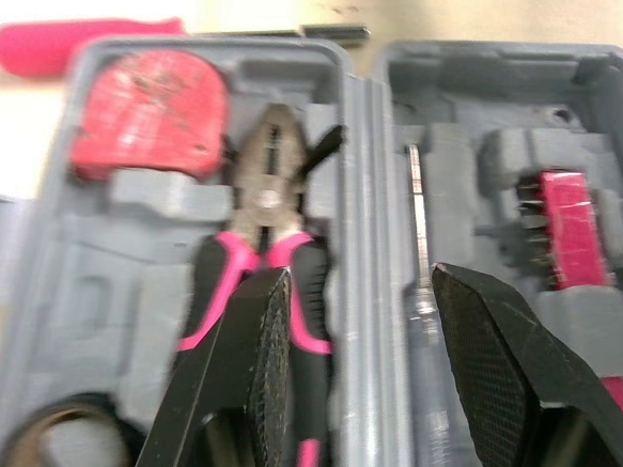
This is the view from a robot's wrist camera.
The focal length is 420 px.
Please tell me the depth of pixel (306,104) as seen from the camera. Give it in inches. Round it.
Estimated at 7 inches.
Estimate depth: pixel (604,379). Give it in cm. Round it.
Depth: 13 centimetres.
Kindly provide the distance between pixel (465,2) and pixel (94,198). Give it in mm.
About 201 millimetres, straight-line.
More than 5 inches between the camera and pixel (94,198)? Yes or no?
Yes.
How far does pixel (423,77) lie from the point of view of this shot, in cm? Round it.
Roughly 18 centimetres.
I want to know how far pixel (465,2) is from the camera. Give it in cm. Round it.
21 centimetres, roughly.
